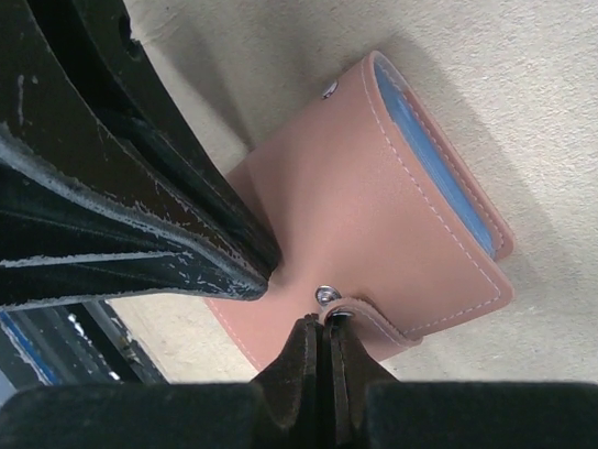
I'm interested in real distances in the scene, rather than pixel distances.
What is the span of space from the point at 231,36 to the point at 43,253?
0.298 feet

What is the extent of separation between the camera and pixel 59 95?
0.080 m

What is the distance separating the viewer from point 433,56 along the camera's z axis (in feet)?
0.427

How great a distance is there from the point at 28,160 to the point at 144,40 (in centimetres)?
11.9

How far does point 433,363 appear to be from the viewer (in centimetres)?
17.2

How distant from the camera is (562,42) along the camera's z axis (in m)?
0.114

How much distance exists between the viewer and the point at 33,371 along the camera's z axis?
0.319 meters

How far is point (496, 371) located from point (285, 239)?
86 millimetres

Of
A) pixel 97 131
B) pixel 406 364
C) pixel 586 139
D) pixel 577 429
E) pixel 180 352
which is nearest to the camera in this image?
pixel 577 429

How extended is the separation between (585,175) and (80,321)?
26.5 centimetres

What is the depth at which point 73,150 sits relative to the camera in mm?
84

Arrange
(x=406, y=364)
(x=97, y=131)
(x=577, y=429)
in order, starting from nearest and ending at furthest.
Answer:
(x=577, y=429) → (x=97, y=131) → (x=406, y=364)

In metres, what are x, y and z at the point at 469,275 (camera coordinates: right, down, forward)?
(0.045, 0.013, 0.123)

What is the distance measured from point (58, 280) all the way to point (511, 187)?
0.419 feet

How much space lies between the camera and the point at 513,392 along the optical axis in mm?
33

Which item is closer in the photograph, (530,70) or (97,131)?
(97,131)

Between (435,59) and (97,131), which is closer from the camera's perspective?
(97,131)

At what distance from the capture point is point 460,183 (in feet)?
0.445

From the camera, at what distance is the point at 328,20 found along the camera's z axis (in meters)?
0.141

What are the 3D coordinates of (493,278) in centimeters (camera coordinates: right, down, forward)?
(5.1, 1.4, 12.2)

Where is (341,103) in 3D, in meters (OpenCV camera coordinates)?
(0.012, -0.033, 0.129)

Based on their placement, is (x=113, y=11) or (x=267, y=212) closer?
(x=113, y=11)

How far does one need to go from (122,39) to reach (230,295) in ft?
0.257
